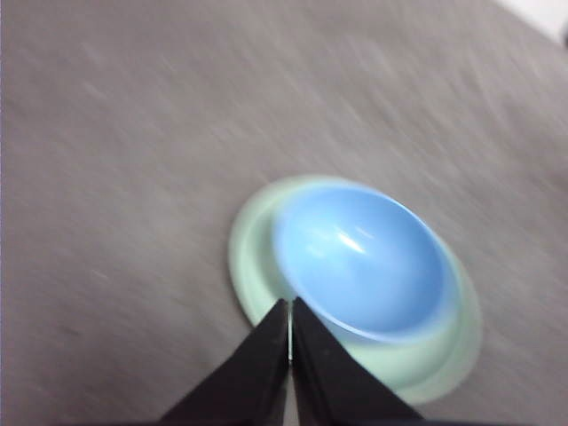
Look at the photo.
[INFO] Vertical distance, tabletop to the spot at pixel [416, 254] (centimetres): 3.9
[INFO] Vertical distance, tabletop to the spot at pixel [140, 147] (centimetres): 0.0
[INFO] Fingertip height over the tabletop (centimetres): 17.7
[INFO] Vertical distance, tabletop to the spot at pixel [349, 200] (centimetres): 5.2
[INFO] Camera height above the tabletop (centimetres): 28.6
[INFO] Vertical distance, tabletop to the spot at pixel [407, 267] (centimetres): 2.7
